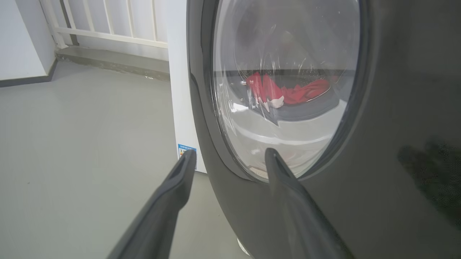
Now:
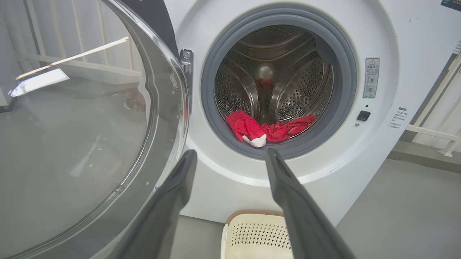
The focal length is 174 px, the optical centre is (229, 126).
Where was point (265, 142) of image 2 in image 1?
[283, 103]
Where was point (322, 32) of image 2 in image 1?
out of view
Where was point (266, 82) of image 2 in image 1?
[287, 47]
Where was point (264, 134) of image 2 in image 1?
[282, 96]
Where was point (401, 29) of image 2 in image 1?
out of view
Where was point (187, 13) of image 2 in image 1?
out of view
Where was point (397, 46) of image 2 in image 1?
out of view
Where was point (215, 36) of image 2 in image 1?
out of view
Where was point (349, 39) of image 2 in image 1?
out of view
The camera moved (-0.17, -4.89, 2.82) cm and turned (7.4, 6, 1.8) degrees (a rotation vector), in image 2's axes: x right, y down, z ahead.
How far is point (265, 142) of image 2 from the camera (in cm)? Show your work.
In image 1: (283, 103)
Lens distortion: small
With the camera's turn undone = (283, 103) rotated by (-7.4, -6, -1.8) degrees = (263, 125)
Parallax in y = 125 - 142 = -17 px
Pixels from centre = 125 - 126 = -1 px
Depth = (focal length * move down - pixels from centre * move ahead) / parallax = (174 * (-4.89) - (-1) * 2.82) / (-17) = (-850.86 - (-2.82)) / (-17) = -848.04 / (-17) = 49.9 cm
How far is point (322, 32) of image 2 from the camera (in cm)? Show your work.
In image 1: out of view, so can't triangulate
Depth ≈ 32.1 cm
